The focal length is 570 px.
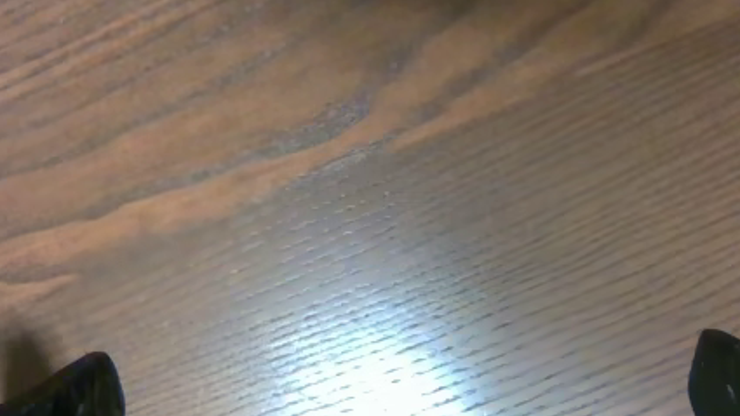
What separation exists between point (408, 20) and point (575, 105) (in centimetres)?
7.0

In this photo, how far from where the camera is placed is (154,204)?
0.230 metres

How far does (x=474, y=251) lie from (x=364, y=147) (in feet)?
0.193

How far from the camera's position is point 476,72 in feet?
0.685

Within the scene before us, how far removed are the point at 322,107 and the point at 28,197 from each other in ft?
0.418

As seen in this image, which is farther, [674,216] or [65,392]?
[674,216]

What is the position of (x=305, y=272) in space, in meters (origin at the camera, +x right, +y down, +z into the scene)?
(-0.025, 0.025, 0.227)

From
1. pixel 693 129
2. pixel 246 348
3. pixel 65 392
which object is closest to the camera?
pixel 65 392

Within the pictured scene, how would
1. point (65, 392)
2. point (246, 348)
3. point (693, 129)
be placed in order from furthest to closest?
point (246, 348) > point (693, 129) > point (65, 392)

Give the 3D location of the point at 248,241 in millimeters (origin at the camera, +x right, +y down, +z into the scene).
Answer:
(-48, 13, 228)

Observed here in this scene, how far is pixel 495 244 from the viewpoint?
0.715ft

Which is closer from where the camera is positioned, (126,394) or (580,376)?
(580,376)

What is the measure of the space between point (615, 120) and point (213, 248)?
0.164 meters

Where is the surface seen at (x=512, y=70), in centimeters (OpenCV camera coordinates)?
(5.4, -5.1, 20.7)

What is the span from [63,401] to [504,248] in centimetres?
16.6

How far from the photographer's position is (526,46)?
0.674 feet

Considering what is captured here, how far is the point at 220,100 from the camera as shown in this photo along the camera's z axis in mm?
220

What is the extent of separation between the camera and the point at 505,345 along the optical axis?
224mm

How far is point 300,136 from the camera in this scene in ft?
0.720

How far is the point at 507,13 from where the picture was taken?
0.204 m

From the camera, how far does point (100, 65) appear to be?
22.3cm

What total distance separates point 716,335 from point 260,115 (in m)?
0.173
